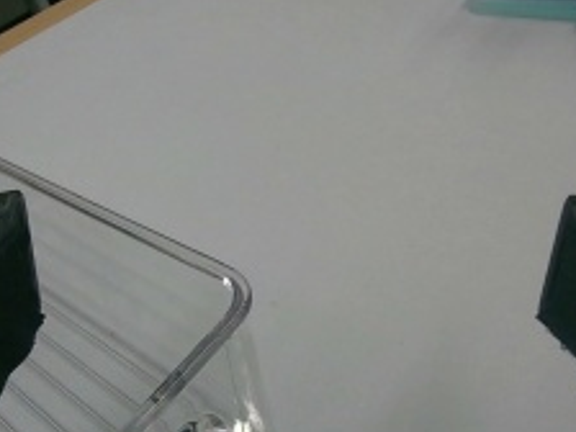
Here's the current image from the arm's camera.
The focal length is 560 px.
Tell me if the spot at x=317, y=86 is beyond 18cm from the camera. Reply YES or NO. YES
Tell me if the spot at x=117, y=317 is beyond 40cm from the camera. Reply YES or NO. NO
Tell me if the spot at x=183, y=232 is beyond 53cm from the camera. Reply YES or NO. NO
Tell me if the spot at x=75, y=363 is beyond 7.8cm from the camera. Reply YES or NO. YES
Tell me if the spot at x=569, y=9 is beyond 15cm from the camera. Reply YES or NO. YES
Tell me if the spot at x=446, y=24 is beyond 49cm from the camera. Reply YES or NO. NO
